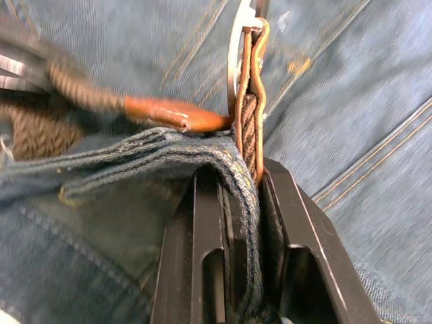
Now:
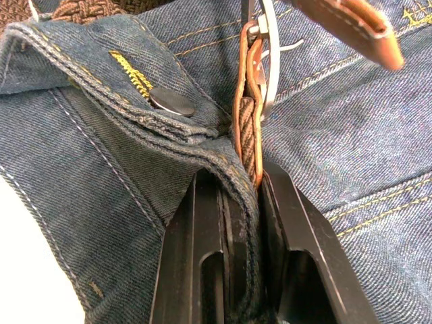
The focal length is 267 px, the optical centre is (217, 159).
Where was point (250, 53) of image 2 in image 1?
moved
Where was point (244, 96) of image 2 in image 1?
on the gripper
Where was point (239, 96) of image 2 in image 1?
moved
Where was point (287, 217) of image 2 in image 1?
on the gripper
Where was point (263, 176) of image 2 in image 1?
on the gripper
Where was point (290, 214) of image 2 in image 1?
on the gripper
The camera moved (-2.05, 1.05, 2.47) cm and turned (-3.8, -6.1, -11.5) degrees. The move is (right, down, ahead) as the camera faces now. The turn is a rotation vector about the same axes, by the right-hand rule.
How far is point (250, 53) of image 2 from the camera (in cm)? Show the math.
Same point in image 1: it moved, so can't triangulate
Depth ≈ 8.1 cm
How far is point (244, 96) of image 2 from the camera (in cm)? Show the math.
Same point in image 1: it moves with the camera, so can't triangulate
Depth ≈ 8.0 cm
